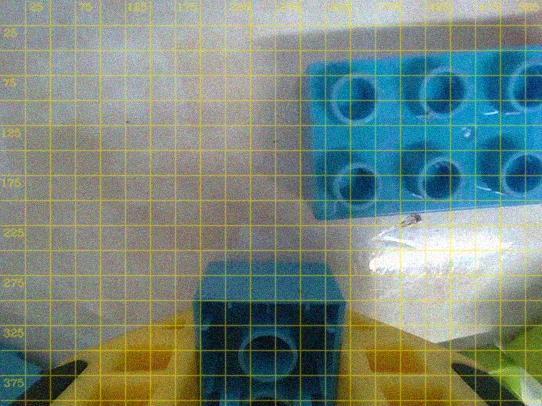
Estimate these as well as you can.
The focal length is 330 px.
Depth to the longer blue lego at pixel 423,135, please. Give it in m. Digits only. 0.065
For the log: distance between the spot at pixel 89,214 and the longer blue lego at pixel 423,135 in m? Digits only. 0.084
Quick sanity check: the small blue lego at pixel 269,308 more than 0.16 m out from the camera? No.
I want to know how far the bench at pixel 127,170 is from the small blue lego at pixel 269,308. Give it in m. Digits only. 0.050
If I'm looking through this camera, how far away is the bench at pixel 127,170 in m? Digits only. 0.086
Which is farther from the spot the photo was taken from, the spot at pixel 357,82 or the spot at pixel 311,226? spot at pixel 311,226
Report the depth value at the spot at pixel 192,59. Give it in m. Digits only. 0.080
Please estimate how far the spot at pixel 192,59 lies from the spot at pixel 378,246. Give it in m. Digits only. 0.069
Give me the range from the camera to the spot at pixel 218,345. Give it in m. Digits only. 0.070
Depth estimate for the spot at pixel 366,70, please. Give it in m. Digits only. 0.063
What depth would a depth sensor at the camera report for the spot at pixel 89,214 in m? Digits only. 0.089
